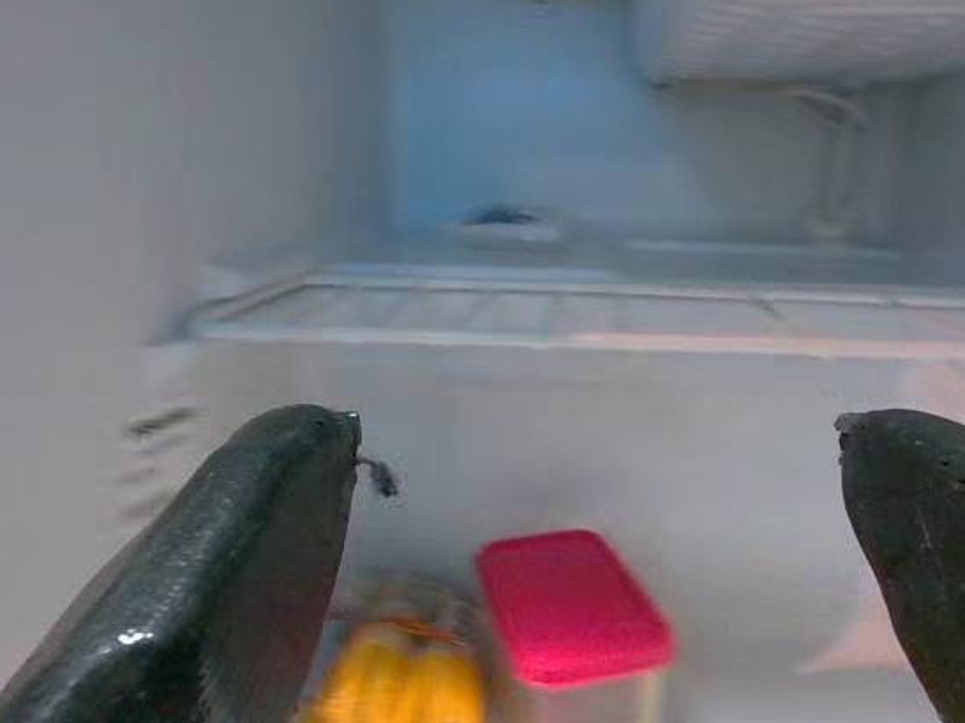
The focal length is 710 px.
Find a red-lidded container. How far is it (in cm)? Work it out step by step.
Position in the image: (586, 646)
Edge pixels: (502, 673), (672, 645)
Size in the image = sqrt((672 - 502)^2 + (673 - 645)^2) = 172 px
Real size ≈ 6.5 cm
Distance from the camera = focal length * real size / size in the image = 710 * 6.5 / 172 = 26.8 cm
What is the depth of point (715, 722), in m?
0.32
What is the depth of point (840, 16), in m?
0.24
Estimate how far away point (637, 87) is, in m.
0.44
